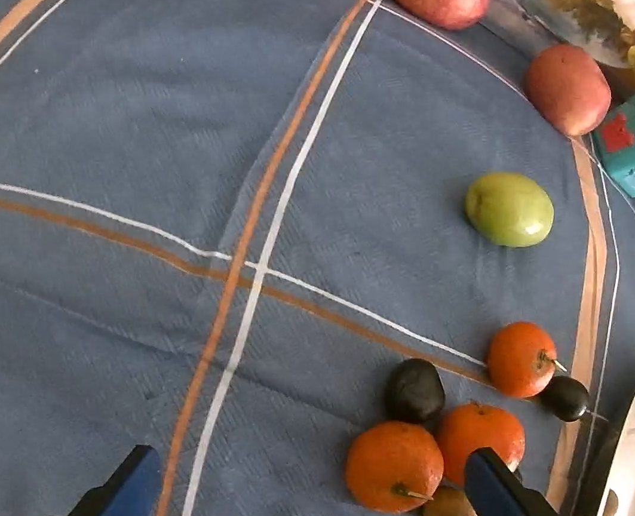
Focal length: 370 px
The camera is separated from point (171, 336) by 123 mm.
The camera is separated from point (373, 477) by 109 mm.
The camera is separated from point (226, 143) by 153 mm.
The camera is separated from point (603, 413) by 183 mm.
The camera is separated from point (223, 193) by 145 mm.
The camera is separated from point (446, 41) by 232 mm.
